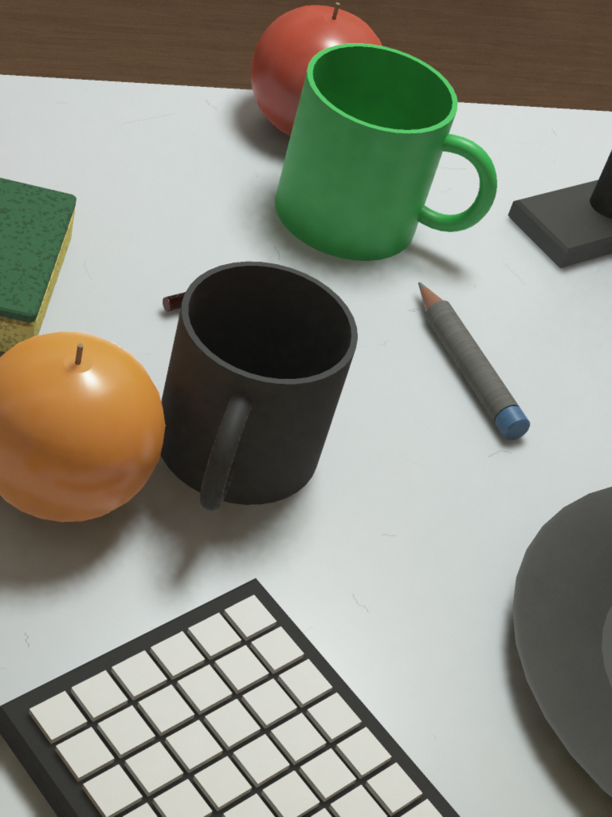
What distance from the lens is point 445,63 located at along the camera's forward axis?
7.941 feet

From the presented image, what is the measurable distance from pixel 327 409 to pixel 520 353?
0.183 metres

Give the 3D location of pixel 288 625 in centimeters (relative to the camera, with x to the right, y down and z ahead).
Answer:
(-0.8, 9.2, 62.1)

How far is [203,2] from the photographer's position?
7.834 ft

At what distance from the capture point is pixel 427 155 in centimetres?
79.3

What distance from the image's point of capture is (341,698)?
59.8 centimetres

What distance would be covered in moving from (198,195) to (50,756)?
38.6 cm

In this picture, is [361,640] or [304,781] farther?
[361,640]

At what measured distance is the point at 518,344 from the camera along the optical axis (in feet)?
2.658

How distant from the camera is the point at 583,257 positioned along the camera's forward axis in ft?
2.860

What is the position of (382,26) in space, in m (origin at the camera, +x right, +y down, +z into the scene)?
(0.128, -0.643, 2.460)

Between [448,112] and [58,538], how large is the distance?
0.334 metres

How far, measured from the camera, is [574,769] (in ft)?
2.031

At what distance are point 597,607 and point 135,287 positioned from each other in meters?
0.291

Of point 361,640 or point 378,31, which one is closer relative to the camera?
point 361,640

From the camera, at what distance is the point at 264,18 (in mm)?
2395

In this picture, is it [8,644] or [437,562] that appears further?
[437,562]
